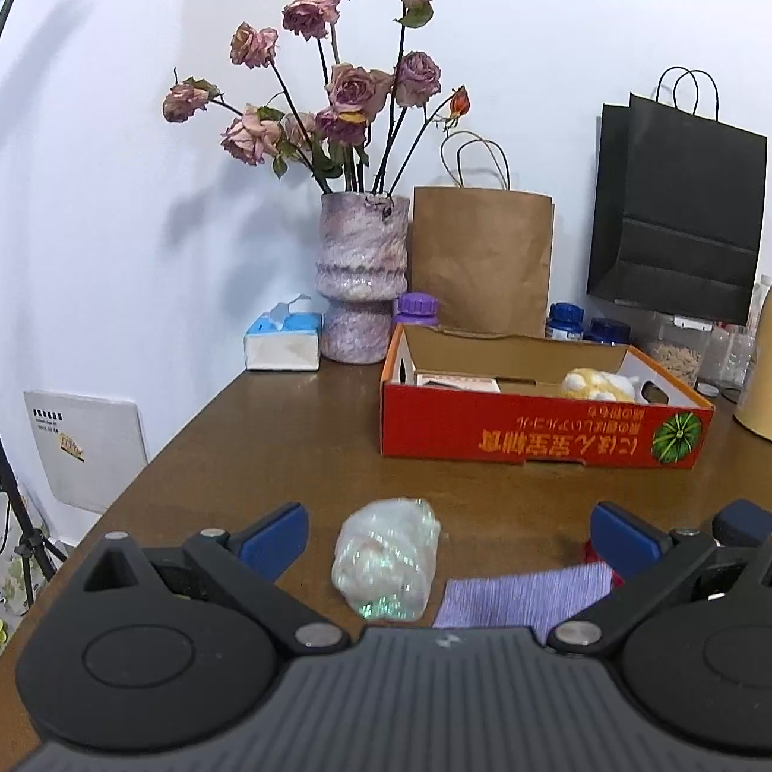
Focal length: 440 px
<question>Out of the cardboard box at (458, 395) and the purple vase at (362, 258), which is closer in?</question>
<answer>cardboard box</answer>
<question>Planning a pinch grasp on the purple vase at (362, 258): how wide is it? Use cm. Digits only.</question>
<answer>12.2</answer>
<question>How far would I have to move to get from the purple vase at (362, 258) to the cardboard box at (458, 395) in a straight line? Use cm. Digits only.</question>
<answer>28.1</answer>
